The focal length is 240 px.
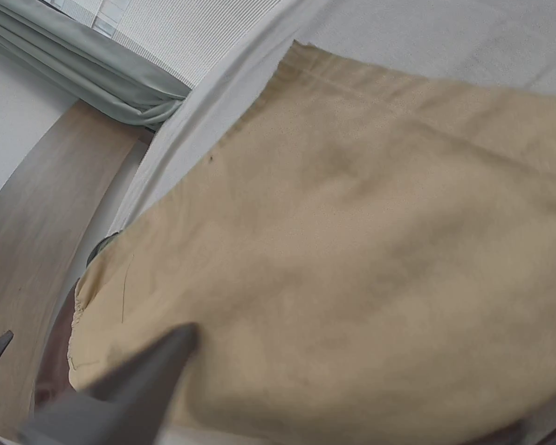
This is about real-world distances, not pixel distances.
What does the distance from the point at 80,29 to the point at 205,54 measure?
62.2 cm

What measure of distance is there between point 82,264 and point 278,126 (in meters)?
0.996

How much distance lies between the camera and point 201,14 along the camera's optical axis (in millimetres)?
809

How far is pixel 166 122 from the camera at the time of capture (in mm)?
1031

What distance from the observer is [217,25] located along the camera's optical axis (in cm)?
85.7

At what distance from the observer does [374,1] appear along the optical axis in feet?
0.519

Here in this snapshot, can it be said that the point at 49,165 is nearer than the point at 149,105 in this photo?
Yes

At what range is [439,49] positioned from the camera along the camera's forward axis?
0.090m

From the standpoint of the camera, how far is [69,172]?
802mm

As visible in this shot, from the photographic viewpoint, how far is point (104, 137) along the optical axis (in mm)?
965

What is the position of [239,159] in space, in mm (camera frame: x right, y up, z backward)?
(-28, 46, -171)

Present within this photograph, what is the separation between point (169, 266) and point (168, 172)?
1.034 feet

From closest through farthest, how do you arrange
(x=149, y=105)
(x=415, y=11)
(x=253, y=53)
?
(x=415, y=11)
(x=253, y=53)
(x=149, y=105)

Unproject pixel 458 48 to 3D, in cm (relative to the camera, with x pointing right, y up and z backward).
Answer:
(8.7, 8.0, -8.1)

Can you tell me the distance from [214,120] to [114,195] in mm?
915

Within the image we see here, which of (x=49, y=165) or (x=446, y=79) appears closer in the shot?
(x=446, y=79)

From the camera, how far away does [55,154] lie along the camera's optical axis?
770mm

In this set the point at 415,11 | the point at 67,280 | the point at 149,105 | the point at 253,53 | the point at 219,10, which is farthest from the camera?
the point at 149,105

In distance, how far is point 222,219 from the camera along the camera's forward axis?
0.494 ft

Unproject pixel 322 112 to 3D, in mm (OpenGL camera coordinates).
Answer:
(25, 61, -125)

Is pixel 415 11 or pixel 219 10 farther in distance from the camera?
pixel 219 10

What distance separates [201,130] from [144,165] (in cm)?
65.8

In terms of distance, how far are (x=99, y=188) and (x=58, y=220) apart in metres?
0.228
